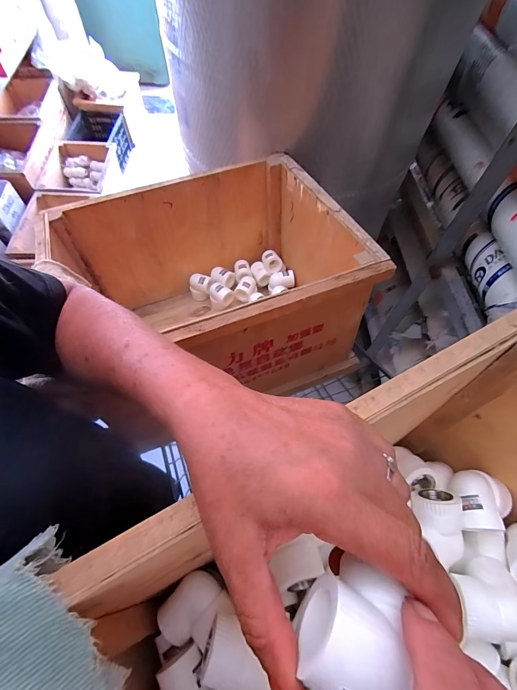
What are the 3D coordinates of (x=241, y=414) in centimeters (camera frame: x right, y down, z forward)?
(-0.8, 3.5, 16.0)

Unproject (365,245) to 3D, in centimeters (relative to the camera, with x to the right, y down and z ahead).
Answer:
(14.0, -13.1, 41.7)

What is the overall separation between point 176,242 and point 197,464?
0.548 m

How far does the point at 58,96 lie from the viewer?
79.78 inches

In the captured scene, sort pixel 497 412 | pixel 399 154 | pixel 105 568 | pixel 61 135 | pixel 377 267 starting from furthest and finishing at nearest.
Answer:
1. pixel 61 135
2. pixel 399 154
3. pixel 377 267
4. pixel 497 412
5. pixel 105 568

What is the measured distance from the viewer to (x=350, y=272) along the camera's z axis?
390mm

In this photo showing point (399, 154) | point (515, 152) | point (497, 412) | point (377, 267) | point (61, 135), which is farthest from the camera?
point (61, 135)

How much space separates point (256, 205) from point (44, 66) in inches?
94.87

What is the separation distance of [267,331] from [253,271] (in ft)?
1.010

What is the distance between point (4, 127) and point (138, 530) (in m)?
2.457

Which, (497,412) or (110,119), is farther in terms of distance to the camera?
(110,119)

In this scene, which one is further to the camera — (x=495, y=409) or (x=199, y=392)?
(x=495, y=409)

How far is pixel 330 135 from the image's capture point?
2.719 feet

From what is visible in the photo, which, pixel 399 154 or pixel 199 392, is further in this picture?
pixel 399 154

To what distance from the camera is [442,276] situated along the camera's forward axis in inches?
31.33

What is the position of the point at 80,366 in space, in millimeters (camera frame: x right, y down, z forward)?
(-143, 17, 254)

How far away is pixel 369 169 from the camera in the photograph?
0.893 m

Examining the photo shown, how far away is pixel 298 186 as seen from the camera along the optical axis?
52.4 centimetres

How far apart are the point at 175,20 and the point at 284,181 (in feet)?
0.990

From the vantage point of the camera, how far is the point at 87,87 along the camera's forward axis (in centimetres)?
203.7

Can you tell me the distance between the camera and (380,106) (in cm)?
73.7

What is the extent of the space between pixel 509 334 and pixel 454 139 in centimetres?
90.6

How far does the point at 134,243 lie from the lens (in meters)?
0.590
